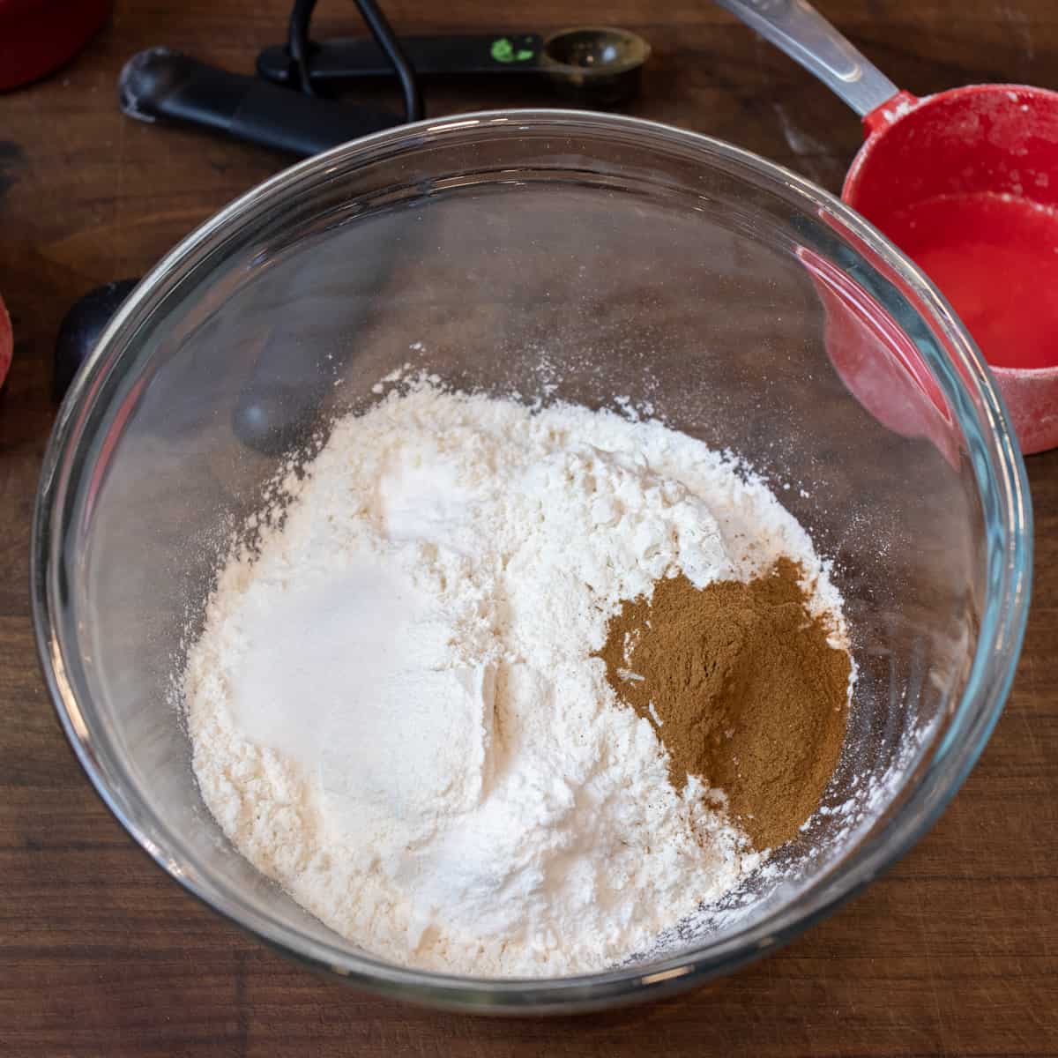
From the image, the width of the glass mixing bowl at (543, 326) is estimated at 10 inches.
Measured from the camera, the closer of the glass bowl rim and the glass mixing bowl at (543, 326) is the glass bowl rim.
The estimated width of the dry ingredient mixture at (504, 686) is 7 inches.
